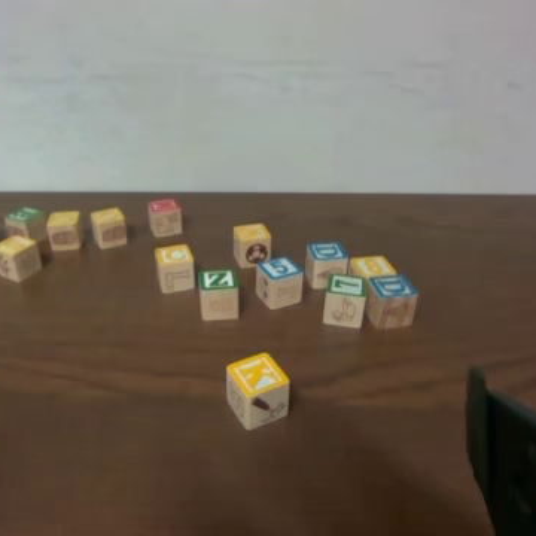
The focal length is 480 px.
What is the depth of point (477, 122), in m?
0.558
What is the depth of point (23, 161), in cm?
62.1
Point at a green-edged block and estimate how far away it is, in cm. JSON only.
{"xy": [216, 280], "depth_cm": 39.1}
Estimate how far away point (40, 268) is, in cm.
46.7
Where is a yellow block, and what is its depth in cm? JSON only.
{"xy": [259, 377], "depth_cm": 29.7}
